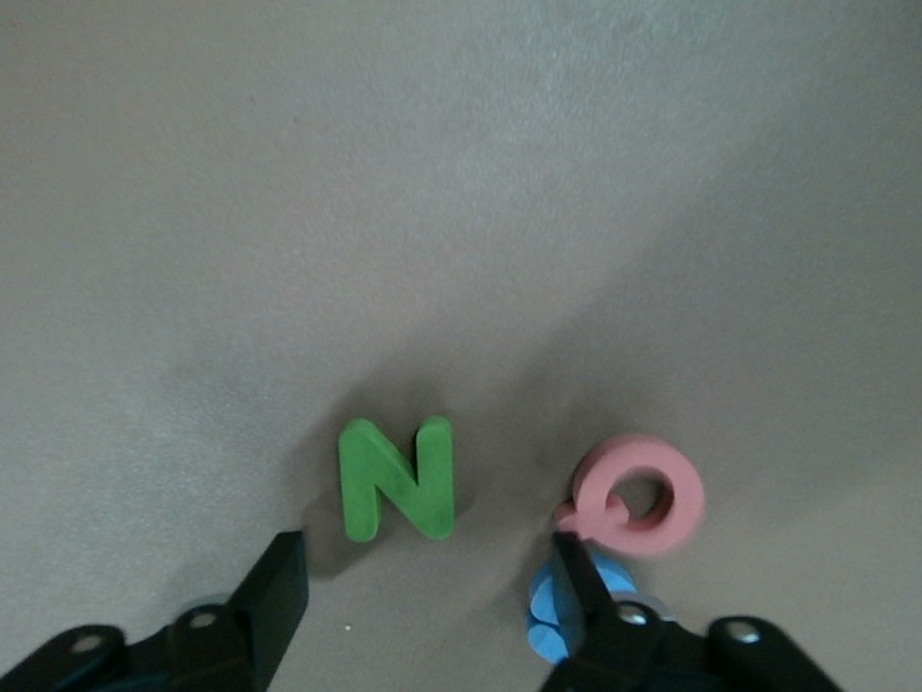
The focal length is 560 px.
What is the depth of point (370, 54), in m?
0.140
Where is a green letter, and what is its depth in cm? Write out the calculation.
Location: (372, 467)
Endpoints: (341, 481), (451, 477)
Size in the image = sqrt((451 - 341)^2 + (481 - 477)^2) = 110 px
Actual size: about 2.9 cm
Depth = focal length * actual size / size in the image = 560 * 2.9 / 110 = 14.8 cm
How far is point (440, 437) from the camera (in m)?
0.147
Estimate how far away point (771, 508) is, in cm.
15.7
